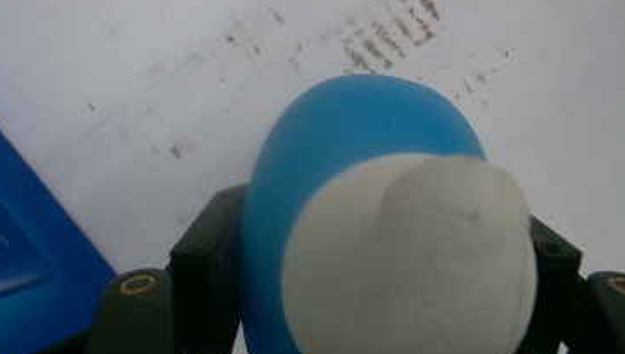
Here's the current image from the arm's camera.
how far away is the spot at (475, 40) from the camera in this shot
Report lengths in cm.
23.6
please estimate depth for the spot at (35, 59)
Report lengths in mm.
229
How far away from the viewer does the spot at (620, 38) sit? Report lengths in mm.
238
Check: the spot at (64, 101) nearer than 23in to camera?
Yes.
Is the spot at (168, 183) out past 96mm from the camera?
Yes.
